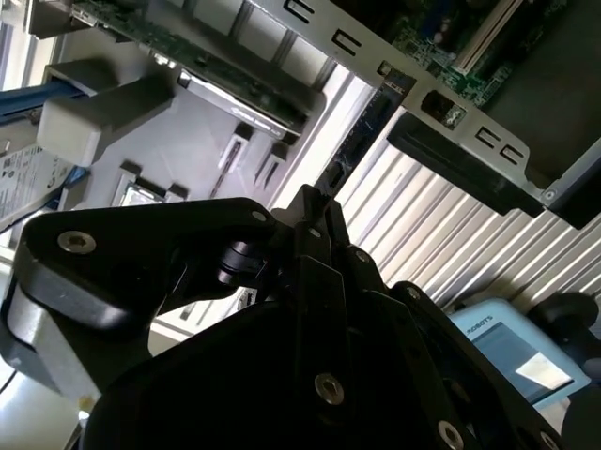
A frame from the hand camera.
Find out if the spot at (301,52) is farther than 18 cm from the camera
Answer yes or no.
Yes
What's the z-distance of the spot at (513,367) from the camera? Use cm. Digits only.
43.7
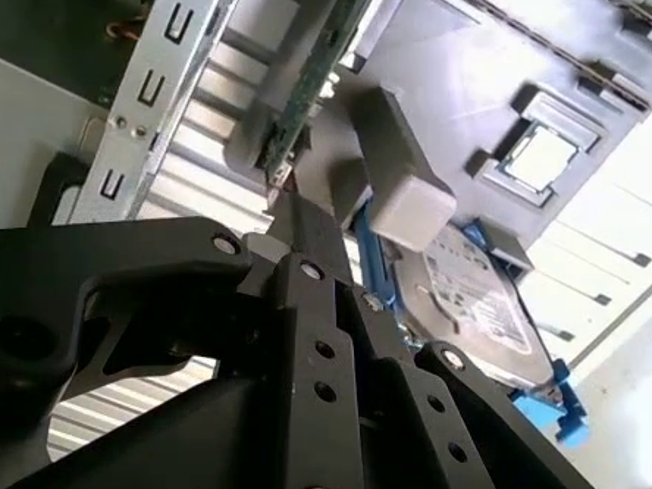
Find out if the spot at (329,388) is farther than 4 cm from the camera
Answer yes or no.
Yes
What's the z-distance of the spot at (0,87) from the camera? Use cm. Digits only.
19.0
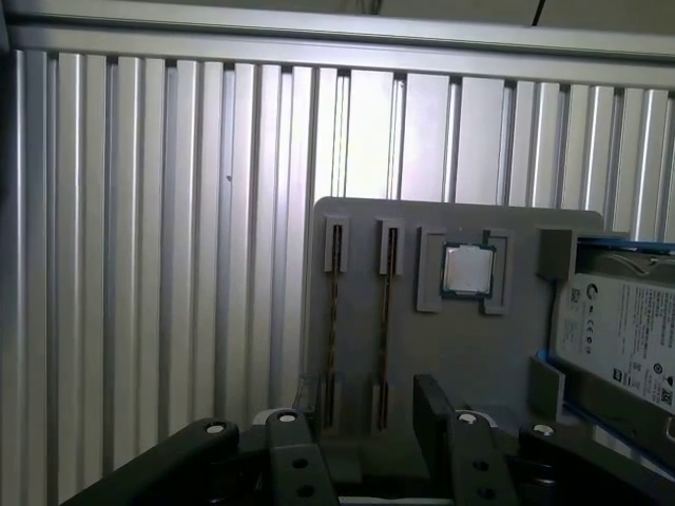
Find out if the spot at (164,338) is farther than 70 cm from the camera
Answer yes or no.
No
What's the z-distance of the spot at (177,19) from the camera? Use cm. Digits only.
27.9
